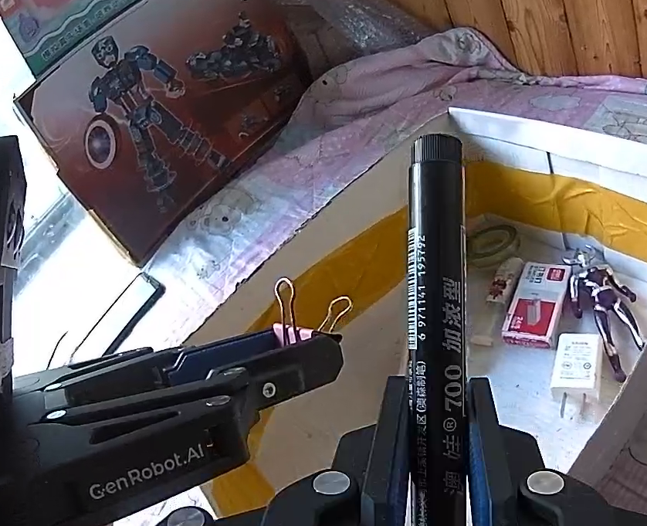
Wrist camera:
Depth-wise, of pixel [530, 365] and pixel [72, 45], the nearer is pixel [530, 365].
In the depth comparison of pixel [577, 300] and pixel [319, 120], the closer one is pixel [577, 300].
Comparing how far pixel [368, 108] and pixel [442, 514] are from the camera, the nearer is pixel [442, 514].
